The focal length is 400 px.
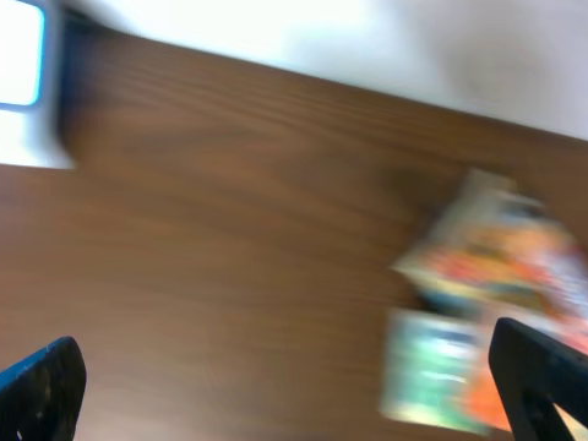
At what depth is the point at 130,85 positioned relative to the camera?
14.18 inches

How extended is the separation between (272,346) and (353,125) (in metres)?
0.202

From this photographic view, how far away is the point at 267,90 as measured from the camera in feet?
1.196

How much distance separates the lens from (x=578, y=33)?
27.2 cm

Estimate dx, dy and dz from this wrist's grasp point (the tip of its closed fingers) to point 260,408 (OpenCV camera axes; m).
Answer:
(-0.022, 0.109, 0.207)

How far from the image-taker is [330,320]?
31.9cm

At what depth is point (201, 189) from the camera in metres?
0.340

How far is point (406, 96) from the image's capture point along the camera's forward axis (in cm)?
37.0

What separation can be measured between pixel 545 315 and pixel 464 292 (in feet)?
0.172

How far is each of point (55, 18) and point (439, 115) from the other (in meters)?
0.328

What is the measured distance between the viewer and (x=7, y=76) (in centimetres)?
27.9

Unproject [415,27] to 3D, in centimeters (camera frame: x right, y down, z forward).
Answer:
(8.9, -14.2, 29.3)

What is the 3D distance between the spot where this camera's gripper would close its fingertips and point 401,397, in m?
0.229

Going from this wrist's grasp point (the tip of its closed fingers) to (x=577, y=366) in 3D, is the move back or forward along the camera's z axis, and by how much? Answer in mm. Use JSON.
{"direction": "back", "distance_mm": 23}

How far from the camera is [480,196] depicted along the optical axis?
0.323 metres

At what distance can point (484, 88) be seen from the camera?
34.7 cm

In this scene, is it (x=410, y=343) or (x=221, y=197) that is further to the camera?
(x=221, y=197)

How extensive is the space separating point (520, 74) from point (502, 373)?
0.312m

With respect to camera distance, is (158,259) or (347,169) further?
(347,169)

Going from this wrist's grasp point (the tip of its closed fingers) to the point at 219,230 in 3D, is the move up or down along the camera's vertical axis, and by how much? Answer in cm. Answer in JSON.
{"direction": "up", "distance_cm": 2.6}

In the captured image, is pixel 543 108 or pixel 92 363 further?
pixel 543 108

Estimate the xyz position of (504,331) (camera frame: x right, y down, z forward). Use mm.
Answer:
(47, 25, 90)

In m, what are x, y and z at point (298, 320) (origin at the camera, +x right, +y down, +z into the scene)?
(0.003, 0.080, 0.318)

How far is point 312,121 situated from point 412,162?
9.5 centimetres

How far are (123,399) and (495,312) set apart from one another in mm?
283
